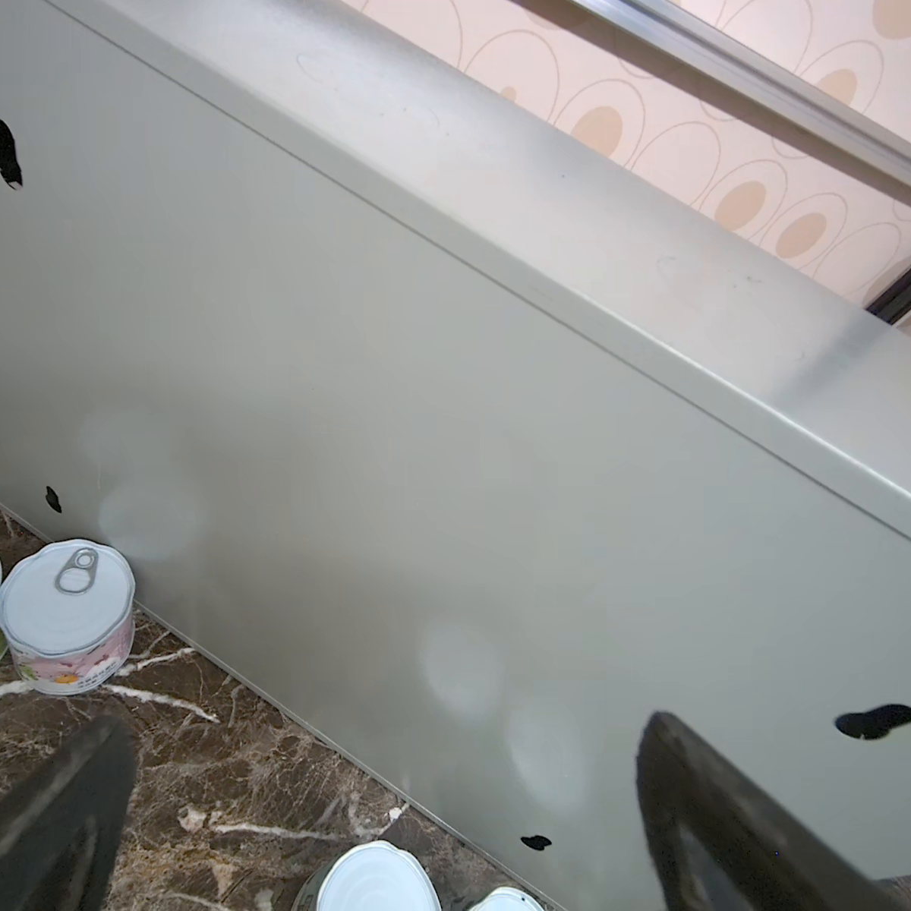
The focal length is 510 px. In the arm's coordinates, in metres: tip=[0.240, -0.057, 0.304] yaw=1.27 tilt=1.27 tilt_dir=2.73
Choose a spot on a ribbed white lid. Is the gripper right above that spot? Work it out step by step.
Ribbed white lid: at (375, 877)
Spot straight below the gripper: below the picture
Offset right in the picture ≈ 0.087 m
Offset up in the picture ≈ 0.016 m
Picture right, in the arm's axes = (cos(yaw), sin(yaw)) = (cos(1.27), sin(1.27)) = (0.296, 0.955)
Picture up, in the arm's axes = (-sin(yaw), cos(yaw)) = (-0.955, 0.296)
Move = offset right · picture right + offset up · picture up = 0.087 · (0.296, 0.955) + 0.016 · (-0.955, 0.296) = (0.010, 0.088) m
Target = tip + move = (0.240, -0.057) + (0.010, 0.088) = (0.250, 0.031) m
Distance to move = √(0.010² + 0.088²) = 0.089 m
Lined up (within 0.02 m)? 0.089 ≥ 0.02, so no
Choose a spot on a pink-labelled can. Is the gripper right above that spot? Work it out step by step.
Pink-labelled can: at (66, 596)
Spot straight below the gripper: below the picture
Offset right in the picture ≈ -0.120 m
Offset up in the picture ≈ 0.141 m
Picture right, in the arm's axes = (cos(yaw), sin(yaw)) = (cos(1.27), sin(1.27)) = (0.296, 0.955)
Picture up, in the arm's axes = (-sin(yaw), cos(yaw)) = (-0.955, 0.296)
Move = offset right · picture right + offset up · picture up = -0.120 · (0.296, 0.955) + 0.141 · (-0.955, 0.296) = (-0.170, -0.073) m
Target = tip + move = (0.240, -0.057) + (-0.170, -0.073) = (0.070, -0.130) m
Distance to move = √((-0.170)² + (-0.073)²) = 0.185 m
Lined up (within 0.02 m)? 0.185 ≥ 0.02, so no
